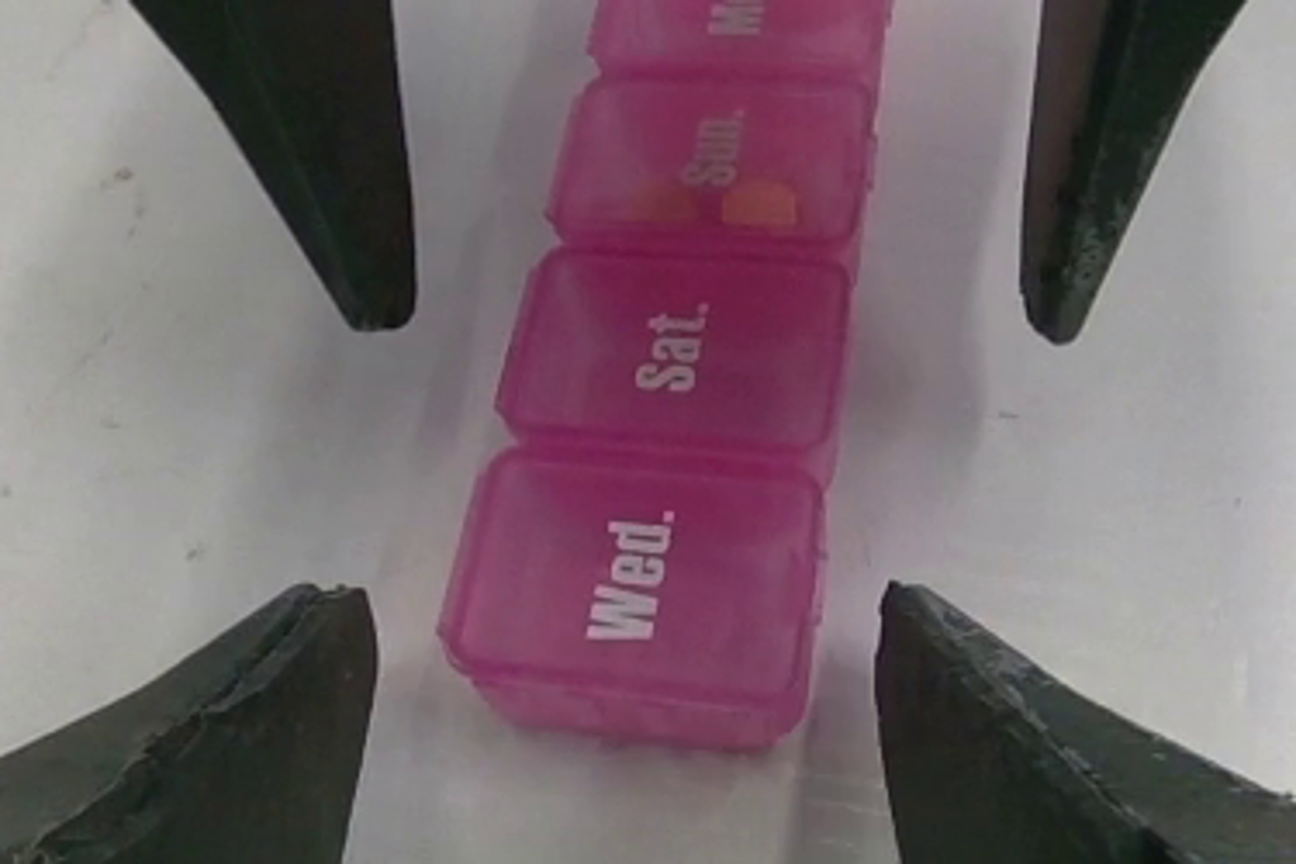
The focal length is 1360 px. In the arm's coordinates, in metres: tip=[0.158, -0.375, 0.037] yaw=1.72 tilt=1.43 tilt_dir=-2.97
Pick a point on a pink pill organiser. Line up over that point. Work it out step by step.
Pink pill organiser: at (630, 599)
Spot straight below the gripper: (614, 620)
Gap right in the picture ≈ 0.002 m
Gap up in the picture ≈ -0.001 m
Picture right, in the arm's axes = (cos(yaw), sin(yaw)) = (cos(1.72), sin(1.72)) = (-0.149, 0.989)
Picture up, in the arm's axes = (-sin(yaw), cos(yaw)) = (-0.989, -0.149)
Move = gap right · picture right + gap up · picture up = 0.002 · (-0.149, 0.989) + (-0.001) · (-0.989, -0.149) = (0.001, 0.002) m
Target = tip + move = (0.158, -0.375) + (0.001, 0.002) = (0.159, -0.373) m
Distance to move = √(0.001² + 0.002²) = 0.002 m
Lined up before moving (within 0.02 m)? 0.002 < 0.02, so yes
